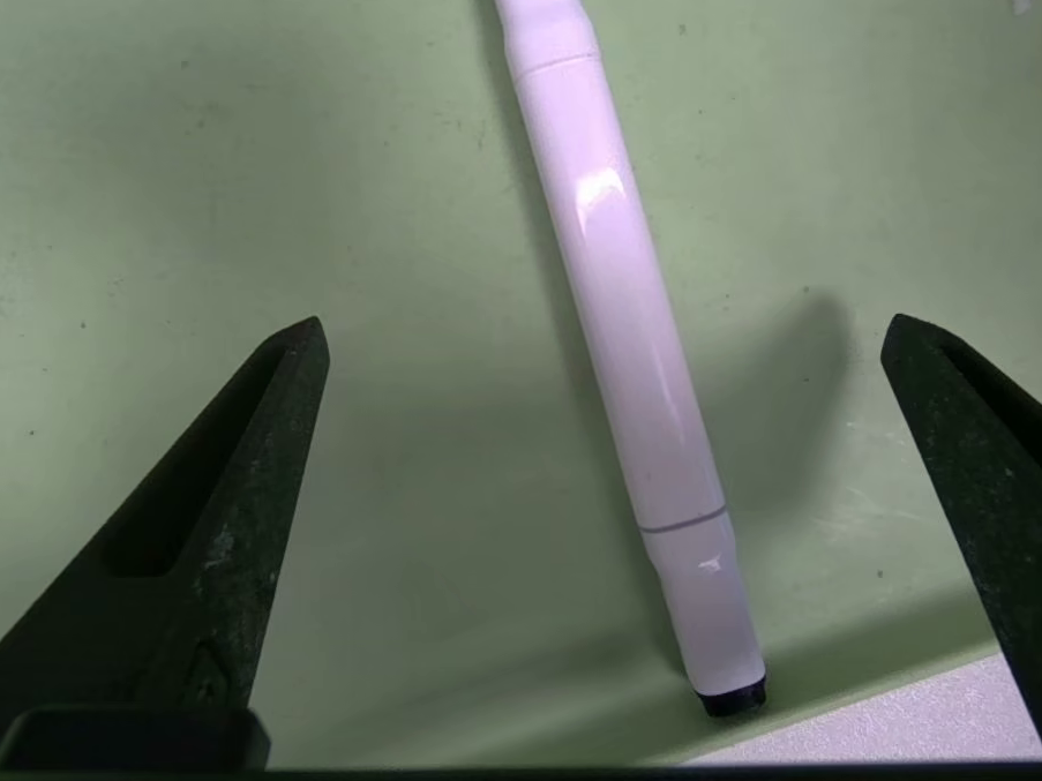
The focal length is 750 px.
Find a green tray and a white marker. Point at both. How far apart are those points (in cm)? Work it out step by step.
Green tray: at (100, 181), depth: about 14.2 cm
White marker: at (621, 298), depth: about 13.1 cm
Offset across the image: about 10.2 cm
Depth offset = 14.2 - 13.1 = 1.1 cm
Straight-line distance = sqrt(offset across the image^2 + depth offset^2) = sqrt(10.2^2 + 1.1^2) = 10.3 cm
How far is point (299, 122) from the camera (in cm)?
14.1
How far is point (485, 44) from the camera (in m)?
0.140
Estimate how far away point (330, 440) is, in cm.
14.6
